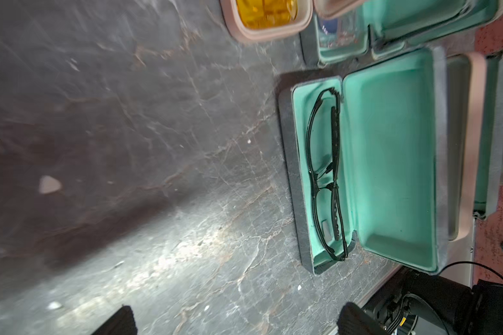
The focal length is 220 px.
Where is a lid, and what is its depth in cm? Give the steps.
Pixel: (467, 65)
Edge pixels: (466, 53), (467, 234)
Span in the image = √((467 - 466)² + (234 - 53)²) = 181 px
True span ≈ 15.4 cm
Depth = focal length × true span / span in the image = 220 × 15.4 / 181 = 18.7 cm
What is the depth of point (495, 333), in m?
0.23
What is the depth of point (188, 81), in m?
0.14
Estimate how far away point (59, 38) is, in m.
0.11
